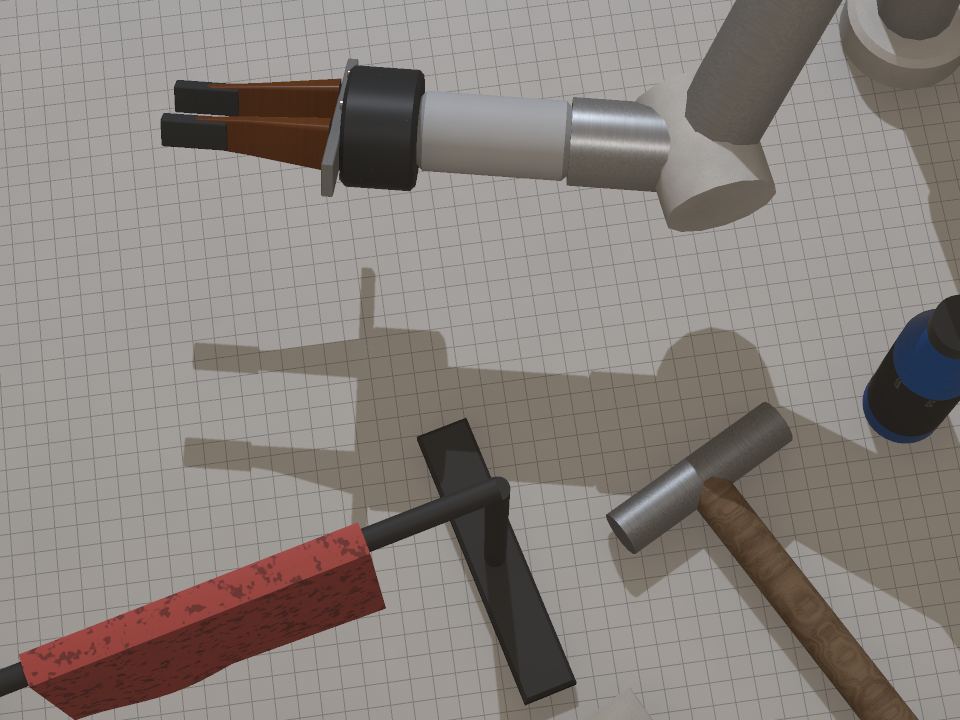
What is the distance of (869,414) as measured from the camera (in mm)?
1073

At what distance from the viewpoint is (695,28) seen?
3.799 ft

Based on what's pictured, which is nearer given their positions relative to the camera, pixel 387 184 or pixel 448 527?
pixel 387 184

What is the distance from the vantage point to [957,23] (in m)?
1.120

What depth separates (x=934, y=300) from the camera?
1104mm

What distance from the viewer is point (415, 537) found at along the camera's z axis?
1.060 m

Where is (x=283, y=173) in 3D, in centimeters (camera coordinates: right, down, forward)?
(-11.6, -11.0, 112.8)

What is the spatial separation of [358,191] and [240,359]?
0.123 meters

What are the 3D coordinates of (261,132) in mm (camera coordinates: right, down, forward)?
(-113, -117, 983)

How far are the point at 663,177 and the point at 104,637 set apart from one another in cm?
36.3

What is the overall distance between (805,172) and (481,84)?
0.656 feet

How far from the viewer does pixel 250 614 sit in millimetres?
898

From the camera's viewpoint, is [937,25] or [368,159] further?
[937,25]

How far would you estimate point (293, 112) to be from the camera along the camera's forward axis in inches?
40.14

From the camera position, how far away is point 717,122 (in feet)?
3.166

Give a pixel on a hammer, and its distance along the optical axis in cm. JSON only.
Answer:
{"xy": [758, 551], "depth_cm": 103.2}

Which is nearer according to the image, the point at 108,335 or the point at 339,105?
the point at 339,105

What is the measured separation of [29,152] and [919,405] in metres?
0.536
